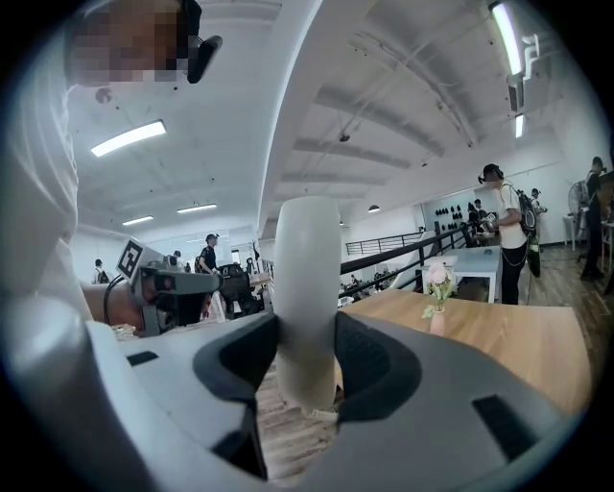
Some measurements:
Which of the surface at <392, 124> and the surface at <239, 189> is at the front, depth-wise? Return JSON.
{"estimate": "surface at <392, 124>"}
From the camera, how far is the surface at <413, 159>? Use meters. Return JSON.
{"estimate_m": 4.37}
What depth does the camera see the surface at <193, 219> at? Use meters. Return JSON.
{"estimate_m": 4.56}
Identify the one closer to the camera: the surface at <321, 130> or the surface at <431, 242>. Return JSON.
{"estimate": "surface at <431, 242>"}
